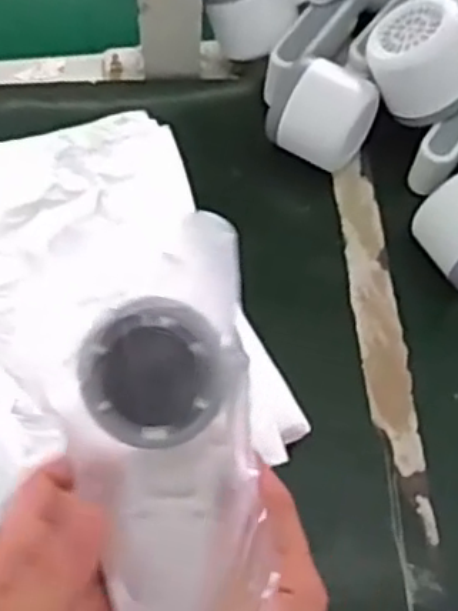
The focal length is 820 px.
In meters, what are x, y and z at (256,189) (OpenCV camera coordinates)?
(0.017, -0.075, 0.567)

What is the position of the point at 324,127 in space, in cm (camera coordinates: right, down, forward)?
(5.8, -10.7, 54.1)

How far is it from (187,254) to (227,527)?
0.212 m

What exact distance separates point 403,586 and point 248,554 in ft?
0.590

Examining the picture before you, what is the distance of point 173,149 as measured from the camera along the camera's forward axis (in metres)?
0.514

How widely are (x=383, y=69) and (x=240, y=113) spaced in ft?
0.320

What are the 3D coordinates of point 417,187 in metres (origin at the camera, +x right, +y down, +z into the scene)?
(0.122, -0.074, 0.566)

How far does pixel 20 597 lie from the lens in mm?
304

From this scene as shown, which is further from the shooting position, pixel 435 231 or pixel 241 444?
pixel 435 231

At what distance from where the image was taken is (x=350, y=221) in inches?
22.11

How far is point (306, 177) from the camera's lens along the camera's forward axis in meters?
0.577

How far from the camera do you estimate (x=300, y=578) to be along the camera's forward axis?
31.8cm

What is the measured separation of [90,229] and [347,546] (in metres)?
0.235

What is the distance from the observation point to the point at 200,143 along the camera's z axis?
57.5 cm

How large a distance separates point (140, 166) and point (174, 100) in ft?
0.270

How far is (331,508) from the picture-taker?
0.469m

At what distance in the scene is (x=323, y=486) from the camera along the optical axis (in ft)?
1.557

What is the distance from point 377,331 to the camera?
525mm

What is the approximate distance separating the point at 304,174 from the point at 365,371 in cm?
14.6
